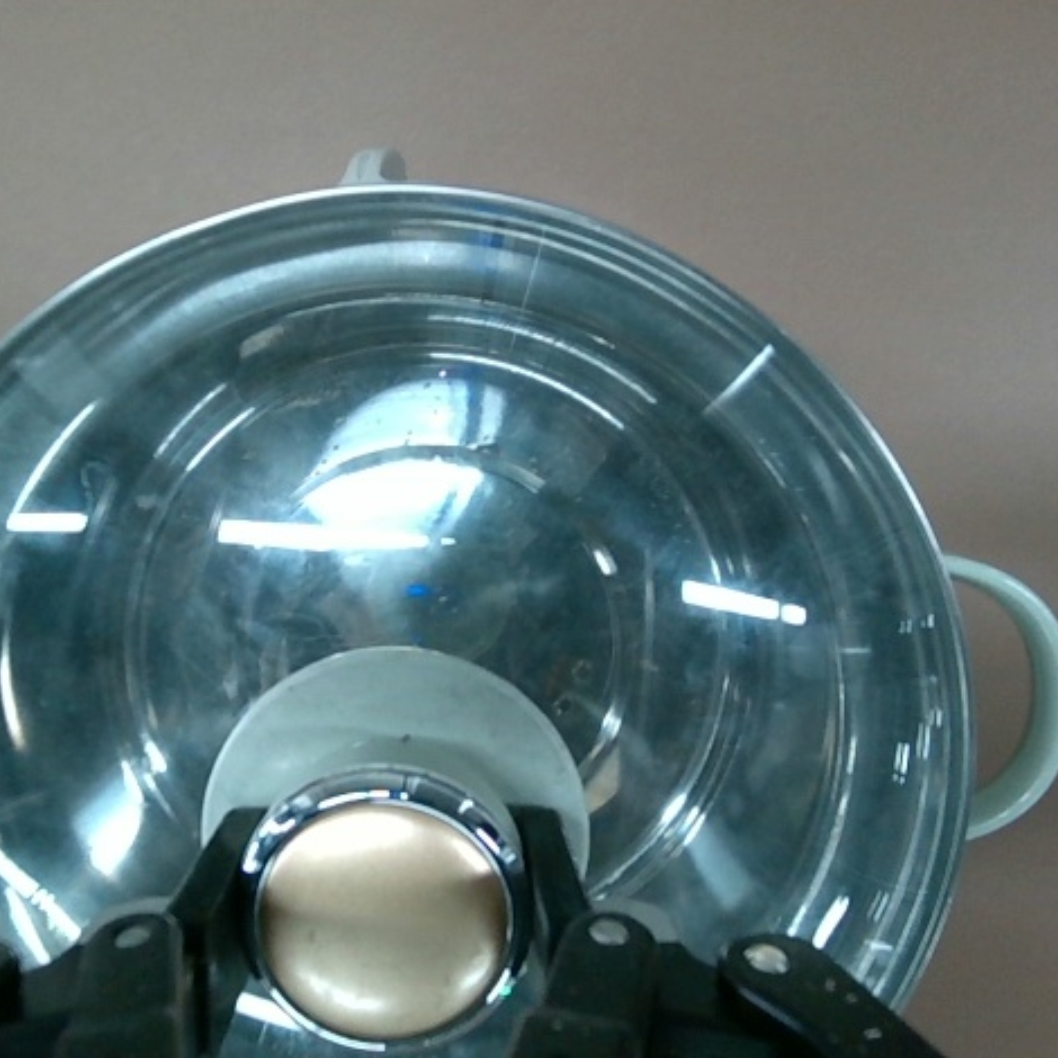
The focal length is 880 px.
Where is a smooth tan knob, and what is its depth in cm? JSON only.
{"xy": [381, 910], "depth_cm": 13.0}
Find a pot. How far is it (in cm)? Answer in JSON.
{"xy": [462, 426], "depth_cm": 18.3}
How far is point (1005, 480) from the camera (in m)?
0.32
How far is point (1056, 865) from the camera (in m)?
0.33
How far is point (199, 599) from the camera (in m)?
0.19
